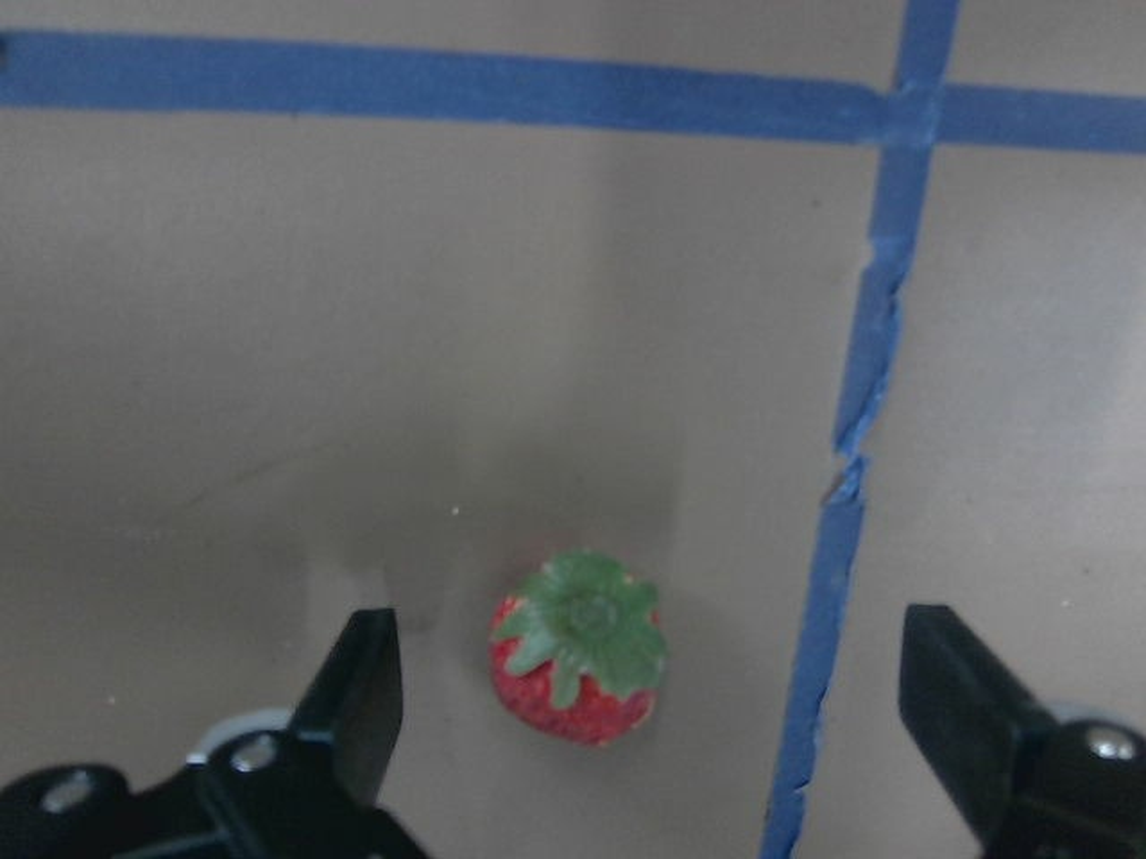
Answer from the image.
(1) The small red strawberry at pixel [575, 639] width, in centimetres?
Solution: 3.0 centimetres
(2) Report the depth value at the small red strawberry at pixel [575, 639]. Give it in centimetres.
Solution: 13.5 centimetres
